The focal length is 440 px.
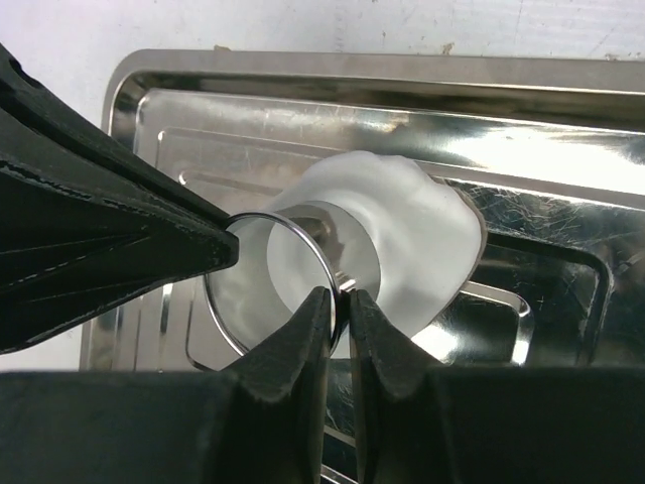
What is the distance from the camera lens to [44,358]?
0.351 meters

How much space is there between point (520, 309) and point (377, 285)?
0.181 ft

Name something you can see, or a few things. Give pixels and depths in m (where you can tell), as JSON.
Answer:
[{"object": "ring", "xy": [267, 217]}, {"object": "dough", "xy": [418, 242], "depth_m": 0.167}]

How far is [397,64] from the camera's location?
0.184m

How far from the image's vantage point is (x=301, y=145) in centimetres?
21.2

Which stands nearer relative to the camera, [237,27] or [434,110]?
[434,110]

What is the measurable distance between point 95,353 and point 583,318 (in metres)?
0.286

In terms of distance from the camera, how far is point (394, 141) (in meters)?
0.187

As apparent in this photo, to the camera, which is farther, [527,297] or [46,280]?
[527,297]

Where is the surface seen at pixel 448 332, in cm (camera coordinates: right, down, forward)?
(5.2, 3.7, 17.7)

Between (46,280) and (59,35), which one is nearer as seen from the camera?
(46,280)

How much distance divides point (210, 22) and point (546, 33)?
0.174m

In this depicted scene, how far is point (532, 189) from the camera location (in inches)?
6.24

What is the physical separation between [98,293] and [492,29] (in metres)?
0.169

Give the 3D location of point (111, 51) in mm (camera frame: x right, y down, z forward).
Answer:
(-136, -123, 289)

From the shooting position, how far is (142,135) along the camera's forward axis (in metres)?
0.275

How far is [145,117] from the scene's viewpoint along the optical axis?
0.273m

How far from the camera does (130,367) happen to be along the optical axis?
0.285 m
